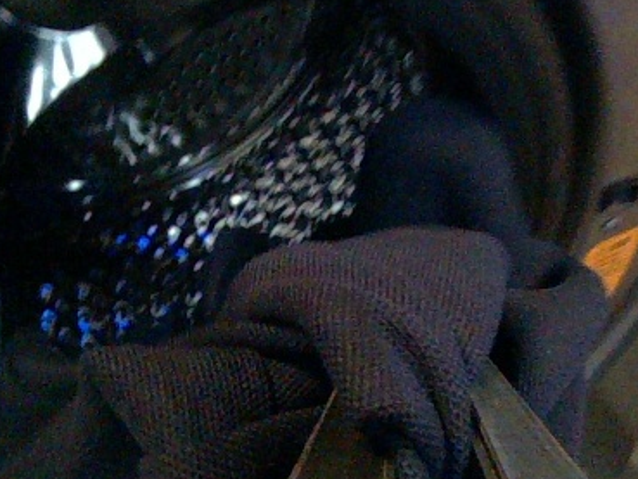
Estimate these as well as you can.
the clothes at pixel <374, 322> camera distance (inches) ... 3.1
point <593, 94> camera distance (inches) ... 9.3
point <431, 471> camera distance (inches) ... 2.9
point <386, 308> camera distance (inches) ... 3.2
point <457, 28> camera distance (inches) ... 8.0
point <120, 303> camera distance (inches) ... 23.1
